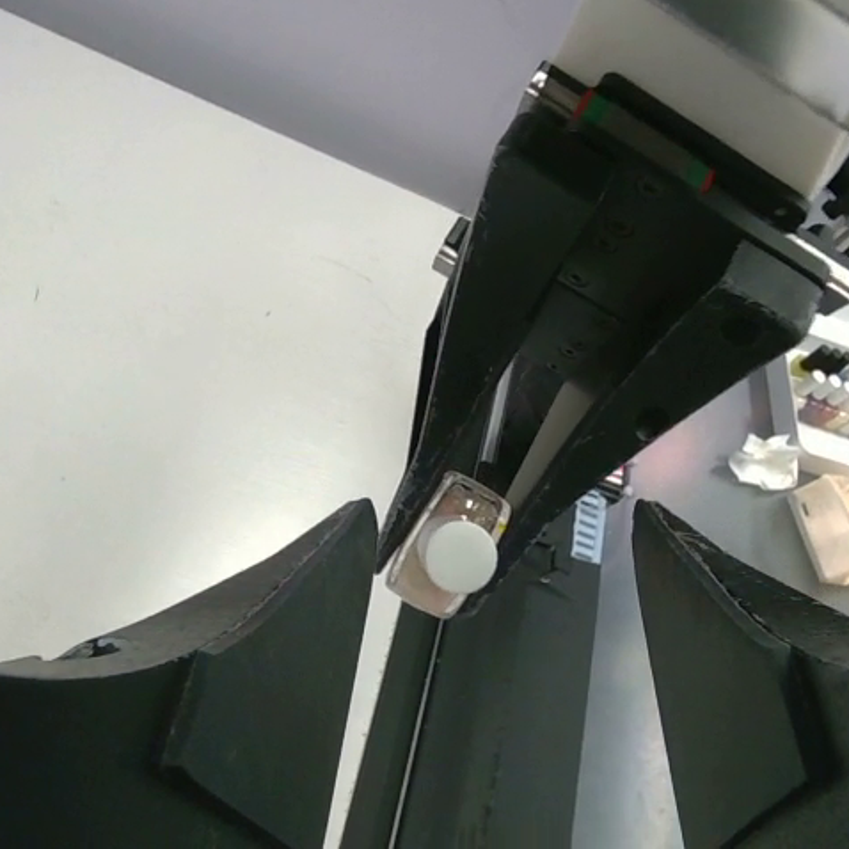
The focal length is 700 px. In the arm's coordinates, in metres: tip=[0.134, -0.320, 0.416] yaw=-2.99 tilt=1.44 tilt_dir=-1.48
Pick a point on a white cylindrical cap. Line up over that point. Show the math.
White cylindrical cap: pixel (460, 551)
Spot straight below the gripper: (486, 529)
Gap right in the image ≈ -0.005 m
Gap up in the image ≈ -0.005 m
Image right, in the arm's axes = (cos(yaw), sin(yaw)) = (cos(-2.99), sin(-2.99)) = (-0.989, -0.151)
Image up, in the arm's axes = (-sin(yaw), cos(yaw)) = (0.151, -0.989)
Move = gap right × image right + gap up × image up = -0.005 × (-0.989, -0.151) + (-0.005) × (0.151, -0.989) = (0.004, 0.006) m
Goal = tip + move = (0.134, -0.320) + (0.004, 0.006) = (0.138, -0.314) m
Distance to move = √(0.004² + 0.006²) = 0.007 m
Lined up before moving (within 0.02 m)? 0.007 < 0.02, so yes
